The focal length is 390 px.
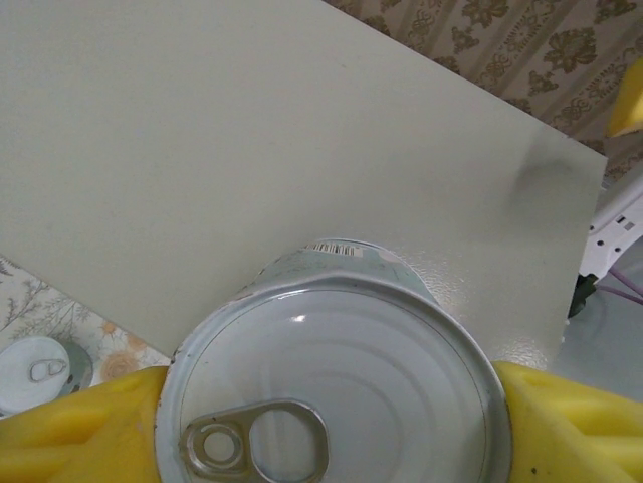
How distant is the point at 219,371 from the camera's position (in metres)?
0.081

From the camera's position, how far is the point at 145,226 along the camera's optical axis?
0.165 meters

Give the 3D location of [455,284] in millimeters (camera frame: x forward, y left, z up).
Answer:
(179, -60, -19)

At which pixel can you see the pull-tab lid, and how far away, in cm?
(337, 391), 8.1 cm

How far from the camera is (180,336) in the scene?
0.152 m

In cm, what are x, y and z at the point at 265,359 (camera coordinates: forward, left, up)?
(8.1, 1.2, -2.4)

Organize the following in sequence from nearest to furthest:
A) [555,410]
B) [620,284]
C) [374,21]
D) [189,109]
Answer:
[555,410] → [189,109] → [620,284] → [374,21]

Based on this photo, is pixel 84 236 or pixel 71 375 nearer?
pixel 84 236

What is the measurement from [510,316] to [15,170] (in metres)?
0.227

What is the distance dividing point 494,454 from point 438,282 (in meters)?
0.103

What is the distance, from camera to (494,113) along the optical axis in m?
0.222

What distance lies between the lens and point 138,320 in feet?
0.498

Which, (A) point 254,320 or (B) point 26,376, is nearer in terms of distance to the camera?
(A) point 254,320

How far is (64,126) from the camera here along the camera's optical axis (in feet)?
0.577

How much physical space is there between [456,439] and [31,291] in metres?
0.544

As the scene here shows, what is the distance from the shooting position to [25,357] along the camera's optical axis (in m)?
0.390

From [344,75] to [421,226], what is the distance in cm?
9.5

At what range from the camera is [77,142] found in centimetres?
17.4
